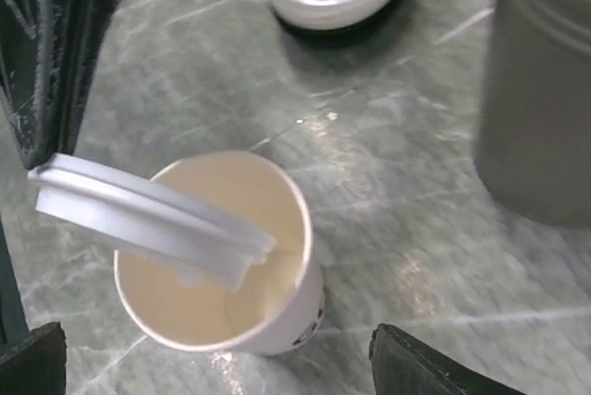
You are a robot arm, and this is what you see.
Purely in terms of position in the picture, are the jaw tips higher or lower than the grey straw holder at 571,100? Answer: Lower
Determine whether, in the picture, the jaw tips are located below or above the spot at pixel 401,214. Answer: Below
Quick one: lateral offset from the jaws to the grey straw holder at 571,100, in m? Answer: Right: 0.123 m
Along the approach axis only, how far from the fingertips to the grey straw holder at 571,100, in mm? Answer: 86 mm
